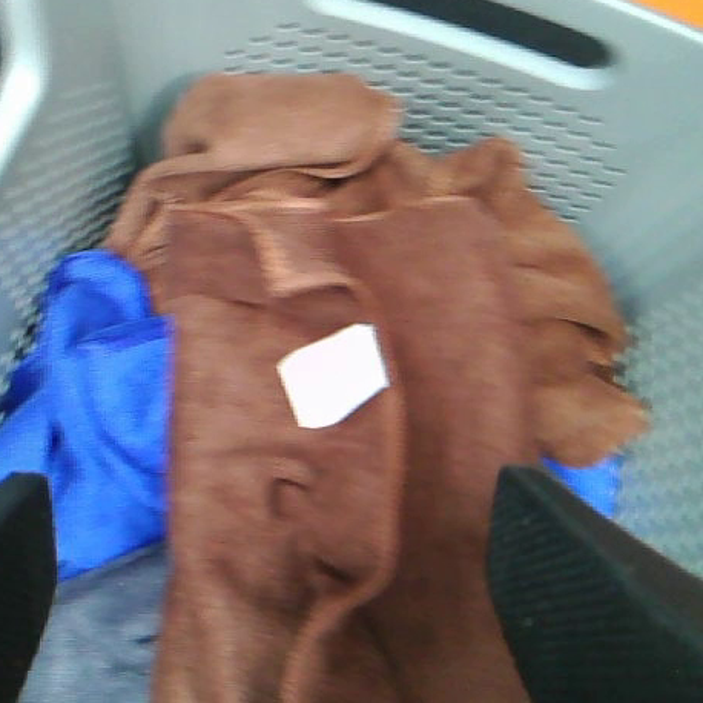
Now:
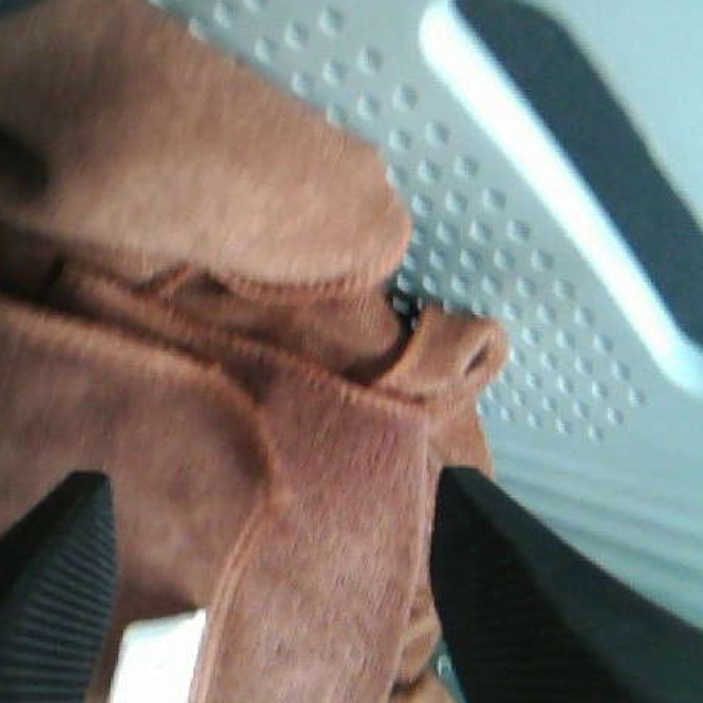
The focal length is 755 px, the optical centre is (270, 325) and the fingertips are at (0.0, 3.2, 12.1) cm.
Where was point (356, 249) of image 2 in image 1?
[364, 119]
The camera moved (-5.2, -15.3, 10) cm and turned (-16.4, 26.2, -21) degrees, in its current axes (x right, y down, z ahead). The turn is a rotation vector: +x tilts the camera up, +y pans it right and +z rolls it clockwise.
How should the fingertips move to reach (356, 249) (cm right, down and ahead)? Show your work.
Match in image 1: (364, 119)
Lens distortion: small
Without the rotation = (364, 119) rotated by (16.4, -26.2, 21) degrees = (130, -159)
Disparity in y = -159 - 249 = -408 px
Pixels from centre = -159 - 325 = -484 px
Depth = (focal length · move down - pixels from centre · move ahead) / disparity = (755 · (-15.3) - (-484) · 10) / (-408) = (-11551.5 - (-4840)) / (-408) = -6711.5 / (-408) = 16.4 cm
Right of the camera = (x - centre x) · depth / focal length = (356 - 270) · 16.4 / 755 = 1.9 cm
Down from the camera = (y - centre y) · depth / focal length = (249 - 325) · 16.4 / 755 = -1.7 cm
Offset = (right, down, depth) - fingertips = (1.9, -1.7, 16.4) - (0.0, 3.2, 12.1) = (1.9, -4.9, 4.3) cm
Between the fingers? no
